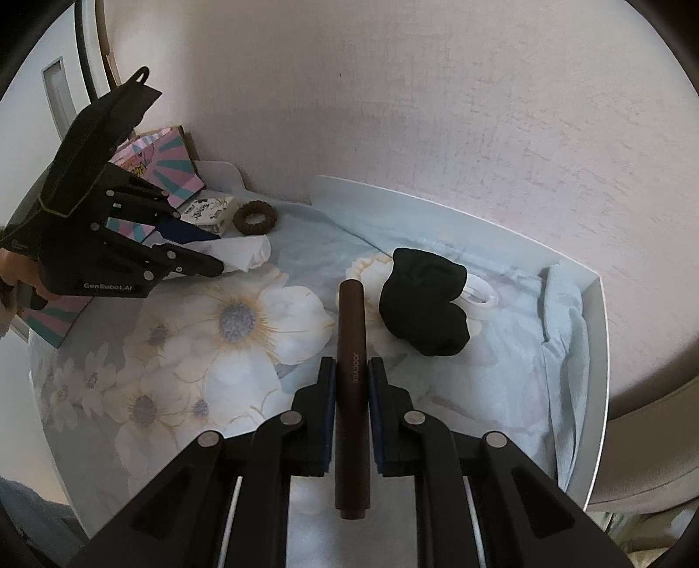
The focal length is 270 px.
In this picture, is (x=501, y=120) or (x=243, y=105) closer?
(x=501, y=120)

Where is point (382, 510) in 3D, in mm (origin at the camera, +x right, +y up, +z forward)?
(17, -109, 101)

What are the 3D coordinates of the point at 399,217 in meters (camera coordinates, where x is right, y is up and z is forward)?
(0.039, 0.057, 0.196)

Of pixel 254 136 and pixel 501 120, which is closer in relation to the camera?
pixel 501 120

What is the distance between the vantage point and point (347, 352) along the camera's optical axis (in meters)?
0.121

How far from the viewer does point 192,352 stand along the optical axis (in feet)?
0.518

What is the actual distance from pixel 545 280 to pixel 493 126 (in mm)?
113

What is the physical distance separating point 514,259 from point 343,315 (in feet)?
0.427

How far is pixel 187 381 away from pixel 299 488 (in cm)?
9.7

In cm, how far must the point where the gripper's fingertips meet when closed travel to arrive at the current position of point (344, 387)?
2.1

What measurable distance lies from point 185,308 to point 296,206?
5.00 inches

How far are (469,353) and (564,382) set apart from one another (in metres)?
0.070

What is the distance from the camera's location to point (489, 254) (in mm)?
175

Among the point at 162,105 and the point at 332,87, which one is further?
the point at 162,105

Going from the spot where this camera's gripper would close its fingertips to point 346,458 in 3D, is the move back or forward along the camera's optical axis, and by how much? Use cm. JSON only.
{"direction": "back", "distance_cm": 3.8}

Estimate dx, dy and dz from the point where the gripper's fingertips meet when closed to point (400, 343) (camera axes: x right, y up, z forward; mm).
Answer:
(30, 7, 25)

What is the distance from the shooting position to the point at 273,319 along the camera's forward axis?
17.1 centimetres

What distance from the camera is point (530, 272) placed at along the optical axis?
16.5cm

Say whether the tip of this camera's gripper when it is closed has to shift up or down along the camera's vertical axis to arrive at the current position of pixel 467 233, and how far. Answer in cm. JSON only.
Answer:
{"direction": "up", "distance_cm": 7.9}

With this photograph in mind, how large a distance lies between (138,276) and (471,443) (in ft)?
0.620

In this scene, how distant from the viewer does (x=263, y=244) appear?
187 mm

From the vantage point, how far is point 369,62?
12.4cm

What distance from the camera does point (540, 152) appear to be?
112mm

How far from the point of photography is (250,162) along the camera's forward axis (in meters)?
0.240

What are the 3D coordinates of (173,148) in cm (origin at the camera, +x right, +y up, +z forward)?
(-21.8, 18.1, 24.9)
